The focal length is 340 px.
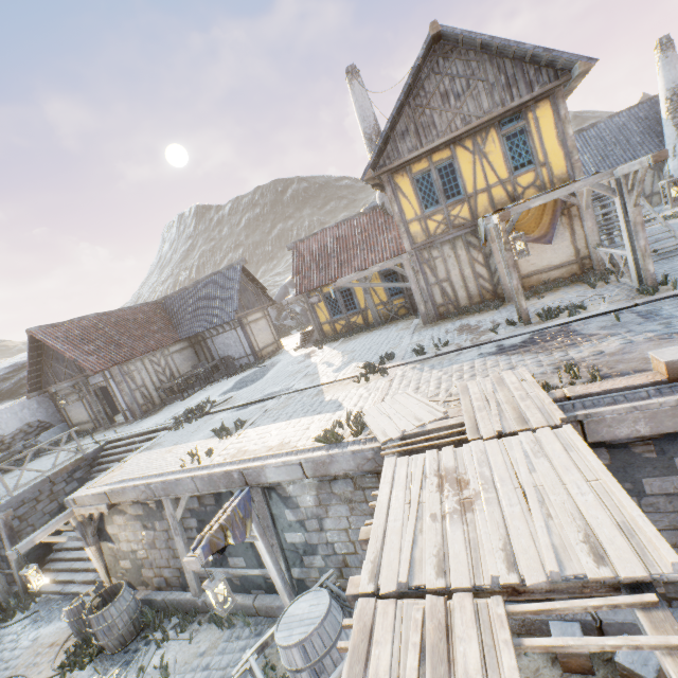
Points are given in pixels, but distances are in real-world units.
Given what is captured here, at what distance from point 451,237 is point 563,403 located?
8.79m

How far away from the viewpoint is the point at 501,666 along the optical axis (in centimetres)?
219

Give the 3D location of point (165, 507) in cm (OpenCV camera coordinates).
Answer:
(-419, 408, 820)

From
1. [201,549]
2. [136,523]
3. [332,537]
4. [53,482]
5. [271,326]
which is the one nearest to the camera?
[201,549]

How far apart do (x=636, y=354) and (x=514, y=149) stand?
8434mm

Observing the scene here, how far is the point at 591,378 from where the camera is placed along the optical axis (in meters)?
5.37

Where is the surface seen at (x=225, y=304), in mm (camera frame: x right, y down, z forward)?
(-6593, -1993, 19625)

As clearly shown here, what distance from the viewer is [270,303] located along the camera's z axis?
75.3ft

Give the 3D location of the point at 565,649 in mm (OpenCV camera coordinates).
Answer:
(1475, 2028, 2211)

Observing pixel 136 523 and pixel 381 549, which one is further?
pixel 136 523

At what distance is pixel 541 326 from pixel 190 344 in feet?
62.9

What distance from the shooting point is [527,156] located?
36.1ft

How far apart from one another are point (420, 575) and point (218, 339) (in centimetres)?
1953

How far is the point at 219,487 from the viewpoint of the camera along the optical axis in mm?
7332

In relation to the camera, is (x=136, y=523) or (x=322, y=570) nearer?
(x=322, y=570)

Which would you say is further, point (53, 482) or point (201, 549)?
point (53, 482)

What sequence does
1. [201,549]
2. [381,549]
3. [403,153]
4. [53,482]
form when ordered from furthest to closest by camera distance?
[53,482] → [403,153] → [201,549] → [381,549]

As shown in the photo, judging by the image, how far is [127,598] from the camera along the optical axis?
8.24 m

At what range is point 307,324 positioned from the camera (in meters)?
29.4

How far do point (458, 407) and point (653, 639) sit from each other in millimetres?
4117

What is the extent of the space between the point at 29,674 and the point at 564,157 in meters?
20.4

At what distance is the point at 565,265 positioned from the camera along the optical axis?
11.5 m

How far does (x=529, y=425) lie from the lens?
4.50 meters
